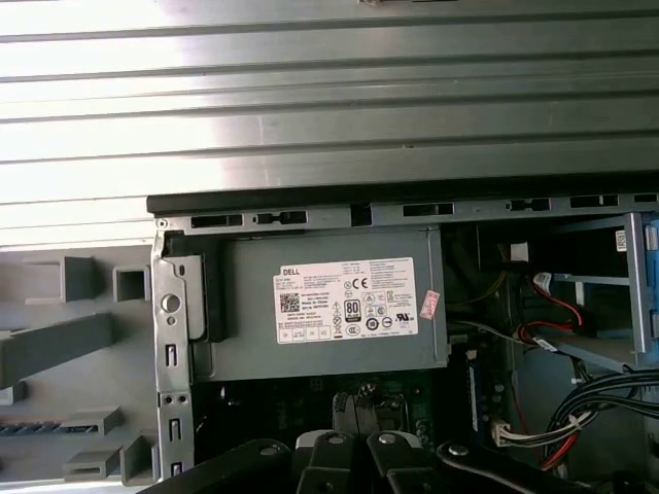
pixel (512,283) depth value (cm) = 36.4
distance from camera to the ram at (31,428) (cm) = 35.7
distance camera to pixel (94,339) (cm) = 34.4
pixel (298,419) depth (cm) = 35.4
closer: pixel (291,296) or pixel (447,303) = pixel (291,296)
real distance the ram at (31,428) to pixel (447,303) (cm) = 38.7
depth of pixel (87,159) (cm) = 38.1
